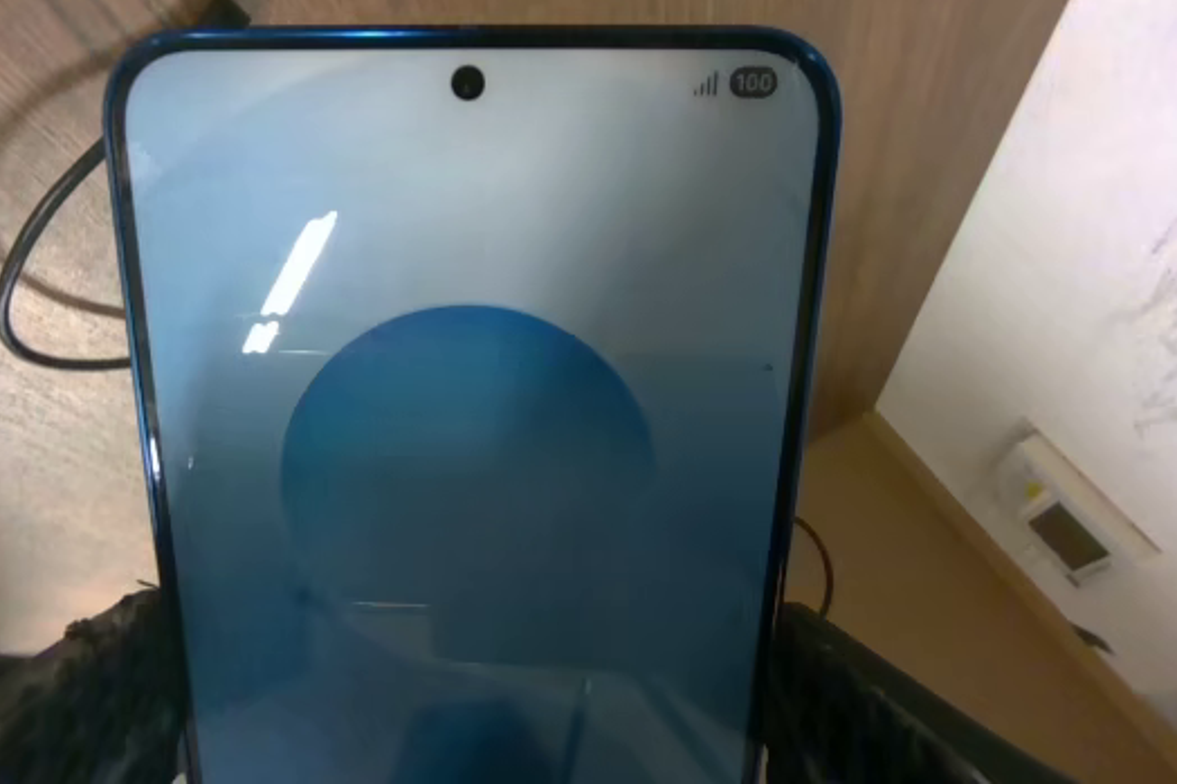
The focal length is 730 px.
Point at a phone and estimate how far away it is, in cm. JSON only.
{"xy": [472, 230], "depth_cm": 7.8}
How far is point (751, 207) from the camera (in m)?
0.08
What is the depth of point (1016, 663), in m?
0.74
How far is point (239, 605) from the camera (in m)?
0.09
